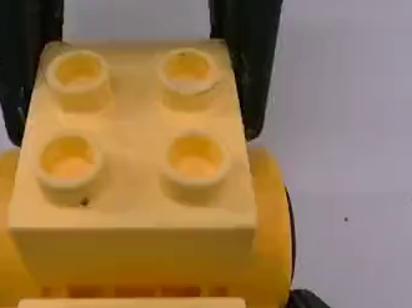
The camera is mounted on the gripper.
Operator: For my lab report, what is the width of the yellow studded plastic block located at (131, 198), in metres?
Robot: 0.033 m.
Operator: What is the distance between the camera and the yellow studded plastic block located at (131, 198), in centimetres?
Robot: 6.8 cm.
